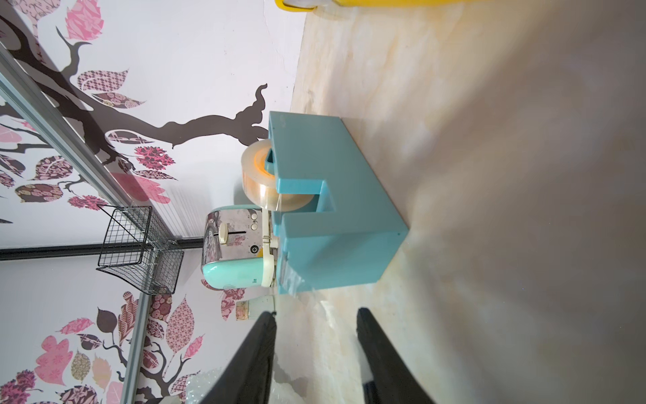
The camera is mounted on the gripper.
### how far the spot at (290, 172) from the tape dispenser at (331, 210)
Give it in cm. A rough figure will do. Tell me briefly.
I'd say 3 cm.

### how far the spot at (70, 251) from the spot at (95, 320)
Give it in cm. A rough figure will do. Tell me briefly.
I'd say 26 cm.

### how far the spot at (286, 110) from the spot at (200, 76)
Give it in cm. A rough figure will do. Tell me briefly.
I'd say 17 cm.

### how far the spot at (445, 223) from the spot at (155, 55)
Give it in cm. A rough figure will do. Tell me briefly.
I'd say 48 cm.

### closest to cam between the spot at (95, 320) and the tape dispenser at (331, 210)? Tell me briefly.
The tape dispenser at (331, 210) is nearer.

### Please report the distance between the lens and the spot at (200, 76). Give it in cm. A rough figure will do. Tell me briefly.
About 41 cm.

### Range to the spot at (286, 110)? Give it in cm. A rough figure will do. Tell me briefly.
Estimated at 49 cm.

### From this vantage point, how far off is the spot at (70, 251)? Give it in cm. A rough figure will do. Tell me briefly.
84 cm.

